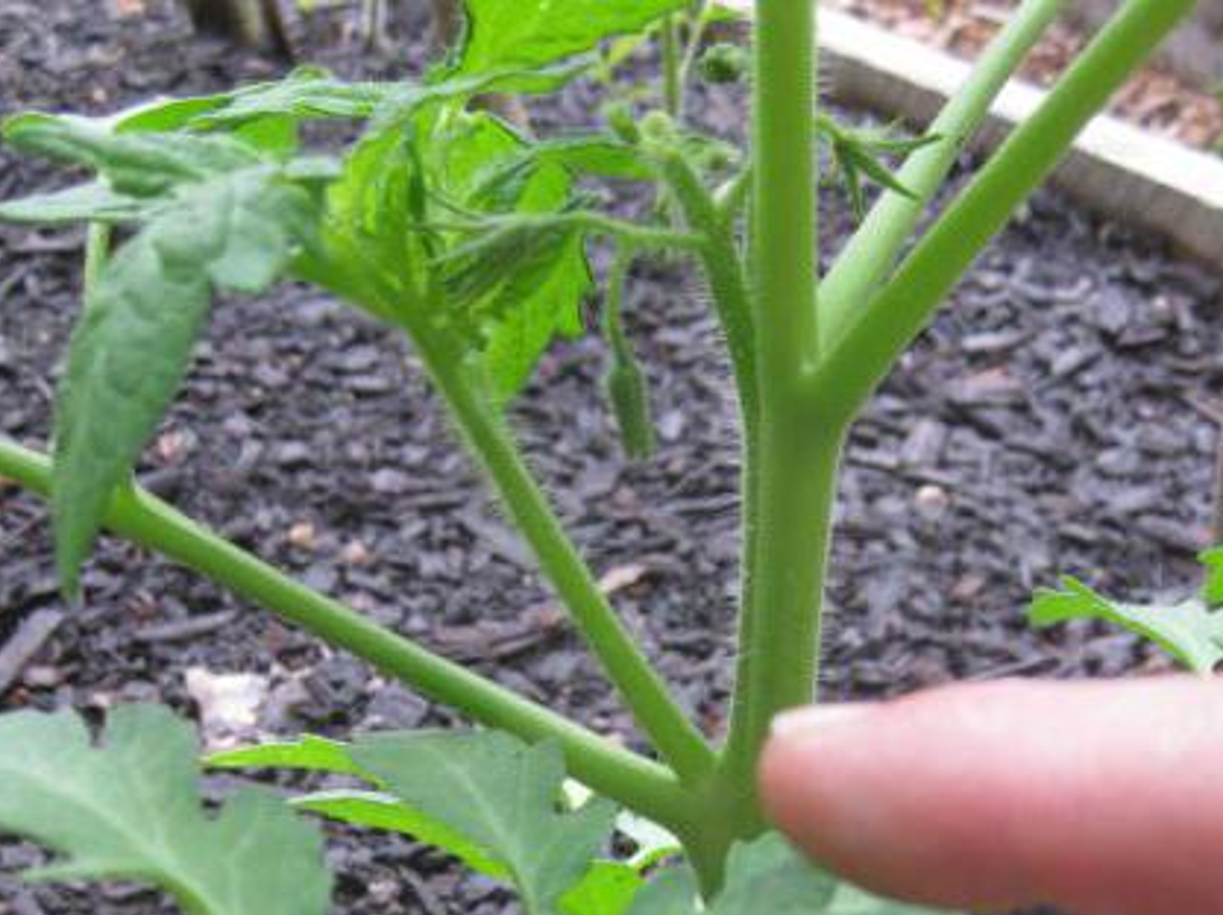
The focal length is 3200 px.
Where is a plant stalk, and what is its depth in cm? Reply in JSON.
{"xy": [561, 564], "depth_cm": 21.4}
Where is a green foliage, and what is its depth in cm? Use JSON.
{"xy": [121, 825], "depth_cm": 18.4}
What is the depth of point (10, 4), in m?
0.59
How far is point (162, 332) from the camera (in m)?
0.18
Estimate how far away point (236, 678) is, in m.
0.40
